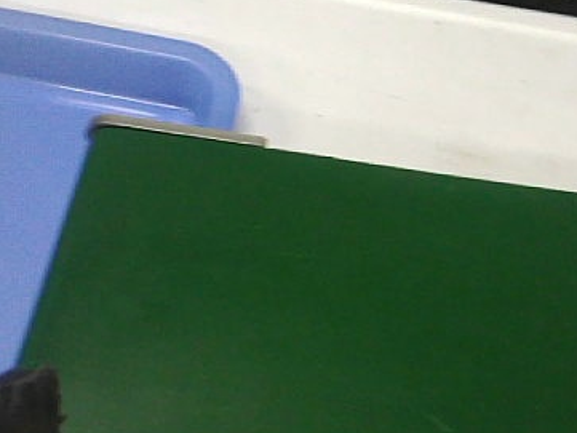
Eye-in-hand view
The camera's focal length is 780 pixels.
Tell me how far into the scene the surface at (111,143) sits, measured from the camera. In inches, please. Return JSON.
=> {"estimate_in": 14}
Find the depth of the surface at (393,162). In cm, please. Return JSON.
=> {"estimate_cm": 44}
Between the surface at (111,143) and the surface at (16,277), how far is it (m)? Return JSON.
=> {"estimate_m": 0.09}
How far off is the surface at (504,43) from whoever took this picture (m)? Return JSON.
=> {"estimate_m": 0.50}
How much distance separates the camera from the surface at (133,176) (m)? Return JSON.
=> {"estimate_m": 0.34}
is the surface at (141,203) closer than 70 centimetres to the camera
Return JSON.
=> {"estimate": true}
